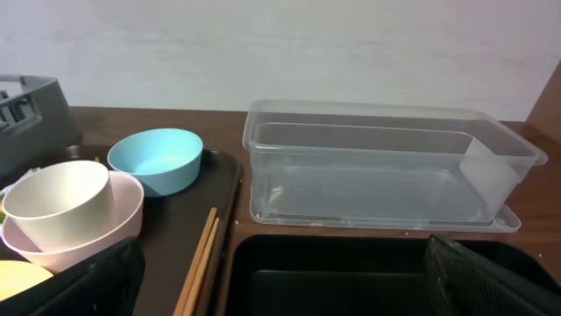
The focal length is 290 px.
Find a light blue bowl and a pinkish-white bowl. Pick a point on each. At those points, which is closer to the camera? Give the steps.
Light blue bowl: pixel (156, 154), depth ≈ 42.9 cm
Pinkish-white bowl: pixel (55, 260), depth ≈ 23.6 cm
Compare the depths: 23.6 < 42.9
Closer to the camera: pinkish-white bowl
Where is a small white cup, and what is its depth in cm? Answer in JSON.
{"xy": [57, 204], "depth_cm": 26.1}
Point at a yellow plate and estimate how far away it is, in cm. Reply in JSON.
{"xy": [22, 275], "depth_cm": 24.2}
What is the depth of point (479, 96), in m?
0.611
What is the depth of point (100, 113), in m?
0.597
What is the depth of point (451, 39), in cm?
55.3
